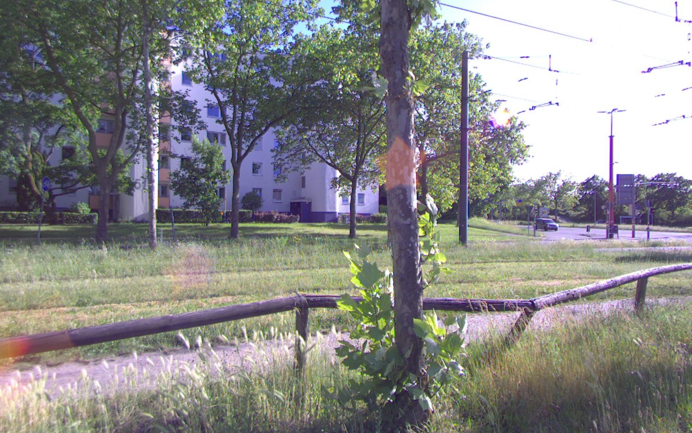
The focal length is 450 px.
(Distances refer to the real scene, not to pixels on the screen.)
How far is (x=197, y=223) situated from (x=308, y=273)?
26.1 metres

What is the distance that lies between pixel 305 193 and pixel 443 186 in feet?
58.3

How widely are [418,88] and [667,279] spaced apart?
399 inches

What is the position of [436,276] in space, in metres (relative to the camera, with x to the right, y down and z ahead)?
(1.95, 1.25, 9.91)

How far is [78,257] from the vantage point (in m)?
9.93

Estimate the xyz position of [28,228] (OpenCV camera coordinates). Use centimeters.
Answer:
(-1791, 64, 2422)

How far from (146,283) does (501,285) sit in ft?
21.9

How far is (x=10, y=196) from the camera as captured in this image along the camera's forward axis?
34988mm

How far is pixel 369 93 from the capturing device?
2.64 metres

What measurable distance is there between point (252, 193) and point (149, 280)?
39391 millimetres

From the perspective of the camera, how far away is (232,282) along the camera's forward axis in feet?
26.5

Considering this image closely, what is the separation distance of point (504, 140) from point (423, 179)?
6685mm

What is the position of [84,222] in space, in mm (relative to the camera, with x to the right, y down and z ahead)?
(-17721, 401, 29302)

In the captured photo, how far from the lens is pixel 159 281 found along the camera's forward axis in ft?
25.2

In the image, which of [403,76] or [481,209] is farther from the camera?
[481,209]

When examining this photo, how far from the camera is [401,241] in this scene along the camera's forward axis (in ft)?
9.07

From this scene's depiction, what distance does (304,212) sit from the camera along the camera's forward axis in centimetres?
5054

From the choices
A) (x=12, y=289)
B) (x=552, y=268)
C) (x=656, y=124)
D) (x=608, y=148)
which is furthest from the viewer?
(x=608, y=148)

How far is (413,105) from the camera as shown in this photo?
2673mm

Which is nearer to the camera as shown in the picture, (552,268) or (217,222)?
(552,268)

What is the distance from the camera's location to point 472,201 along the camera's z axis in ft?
220

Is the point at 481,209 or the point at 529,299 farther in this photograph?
the point at 481,209

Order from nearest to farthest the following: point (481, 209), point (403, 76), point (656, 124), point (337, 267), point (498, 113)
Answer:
1. point (403, 76)
2. point (337, 267)
3. point (656, 124)
4. point (498, 113)
5. point (481, 209)
